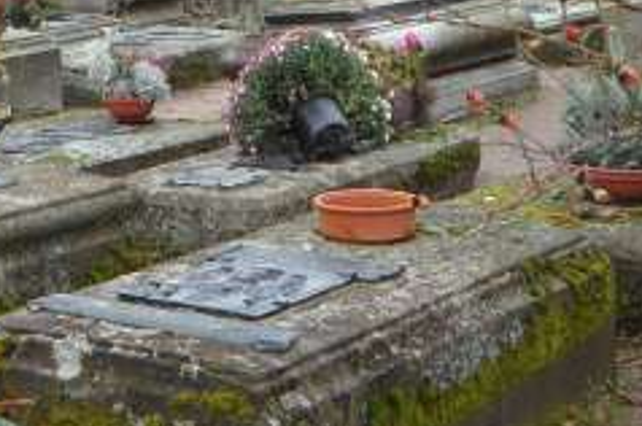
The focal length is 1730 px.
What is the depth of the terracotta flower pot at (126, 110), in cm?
1017.2
